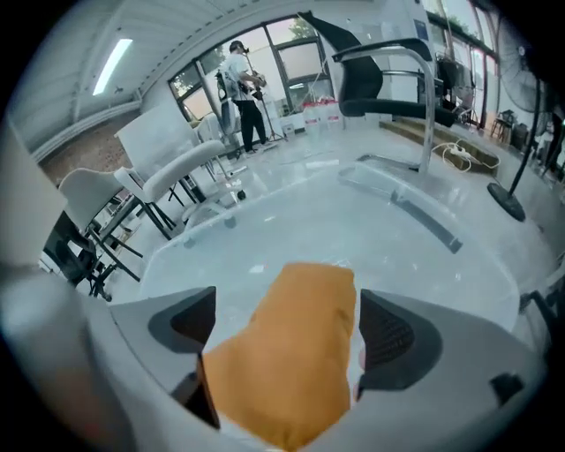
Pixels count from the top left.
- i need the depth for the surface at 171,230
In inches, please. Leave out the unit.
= 39
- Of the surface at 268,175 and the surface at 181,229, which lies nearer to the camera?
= surface at 181,229
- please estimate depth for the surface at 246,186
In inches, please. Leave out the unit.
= 45
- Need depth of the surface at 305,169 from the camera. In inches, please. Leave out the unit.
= 43
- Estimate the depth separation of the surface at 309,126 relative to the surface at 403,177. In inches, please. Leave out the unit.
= 53
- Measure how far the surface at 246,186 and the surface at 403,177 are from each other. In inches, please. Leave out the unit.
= 48
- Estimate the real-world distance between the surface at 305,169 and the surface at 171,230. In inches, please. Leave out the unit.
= 51
